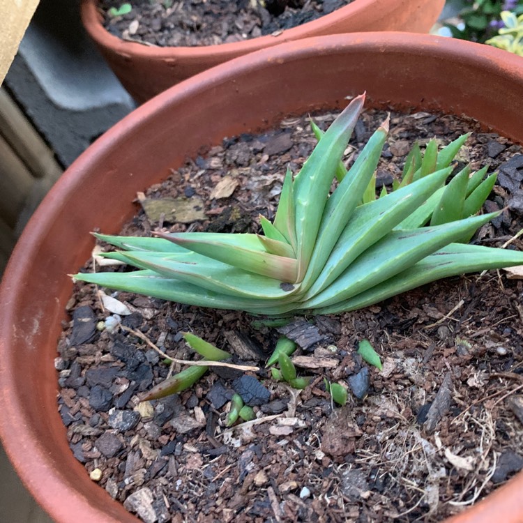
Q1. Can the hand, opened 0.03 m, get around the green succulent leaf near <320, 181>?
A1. Yes.

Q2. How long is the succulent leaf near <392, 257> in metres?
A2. 0.100 m.

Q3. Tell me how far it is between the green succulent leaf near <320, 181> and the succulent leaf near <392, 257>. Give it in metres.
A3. 0.051 m.

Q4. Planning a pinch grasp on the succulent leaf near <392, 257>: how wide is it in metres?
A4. 0.018 m.

